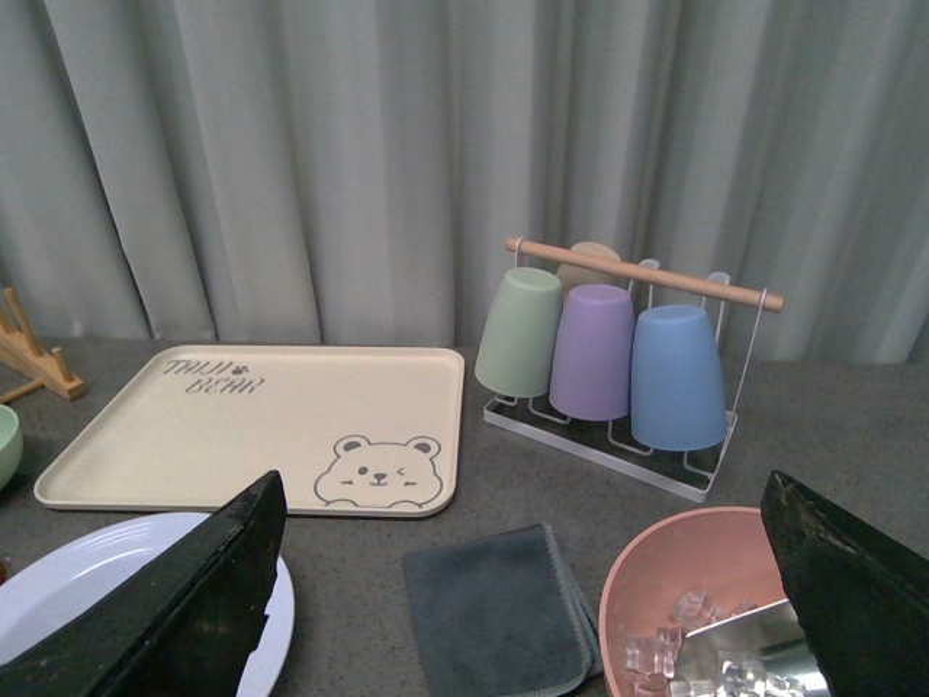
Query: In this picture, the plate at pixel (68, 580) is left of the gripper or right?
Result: left
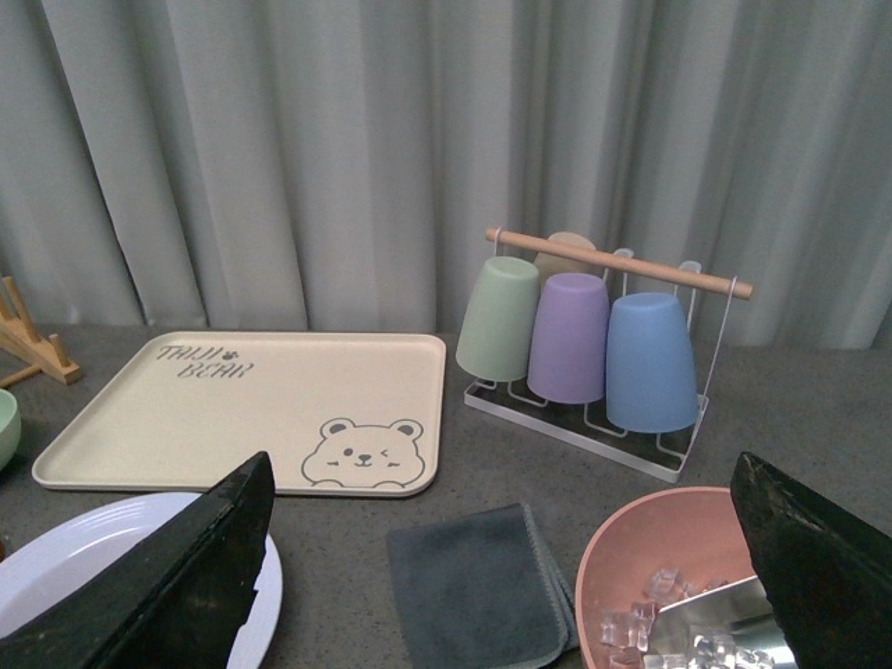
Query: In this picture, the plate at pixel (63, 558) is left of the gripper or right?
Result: left
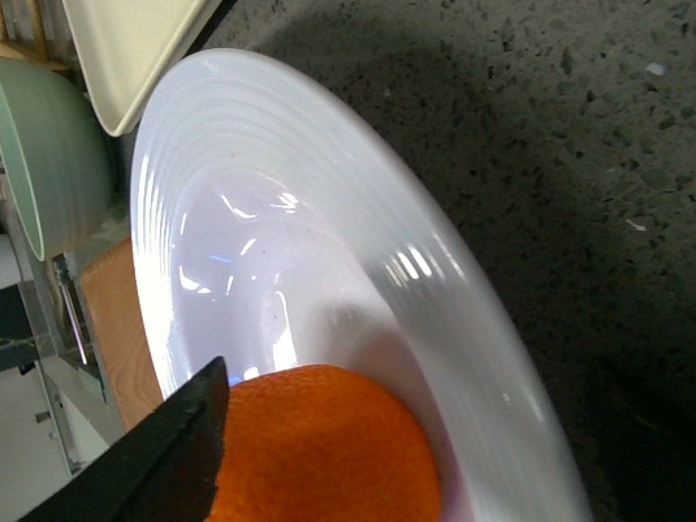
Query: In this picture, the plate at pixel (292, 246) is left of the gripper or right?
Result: left
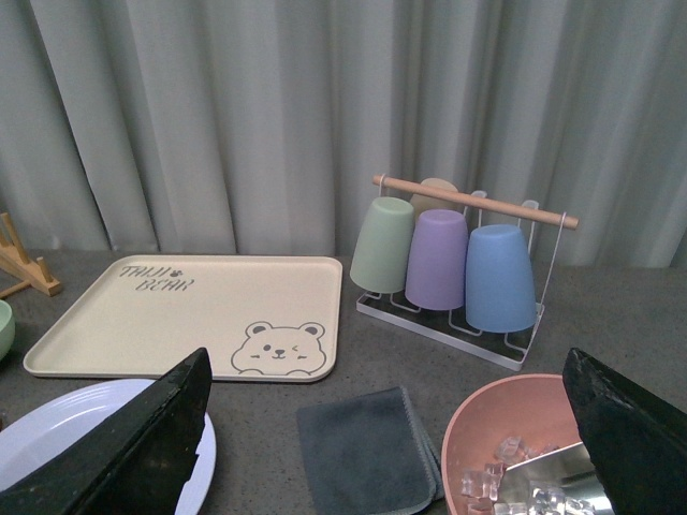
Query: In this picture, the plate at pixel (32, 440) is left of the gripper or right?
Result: left
